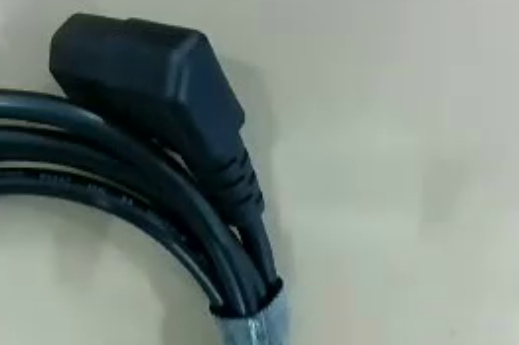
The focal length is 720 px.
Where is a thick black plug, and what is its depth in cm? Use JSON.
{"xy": [150, 75], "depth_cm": 13.5}
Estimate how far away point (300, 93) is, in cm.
17.8
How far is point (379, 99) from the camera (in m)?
0.182
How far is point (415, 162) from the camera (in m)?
0.188
